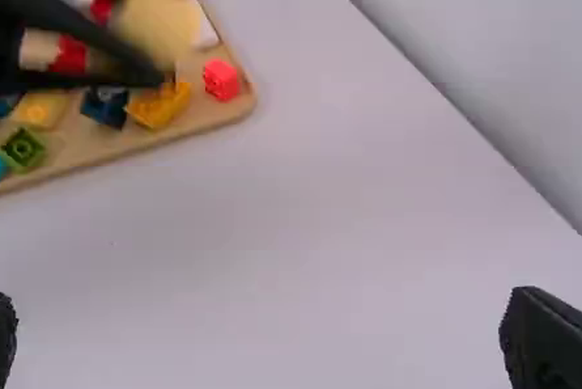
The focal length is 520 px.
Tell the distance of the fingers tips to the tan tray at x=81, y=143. 43.6 centimeters, roughly.
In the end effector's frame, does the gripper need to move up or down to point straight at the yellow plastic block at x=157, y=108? Move the gripper down.
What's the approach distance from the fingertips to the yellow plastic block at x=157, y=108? The yellow plastic block at x=157, y=108: 38.5 centimeters.
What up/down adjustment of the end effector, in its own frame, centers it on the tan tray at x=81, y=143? Move 15.5 centimeters down.
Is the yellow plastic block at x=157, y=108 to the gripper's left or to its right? Left!
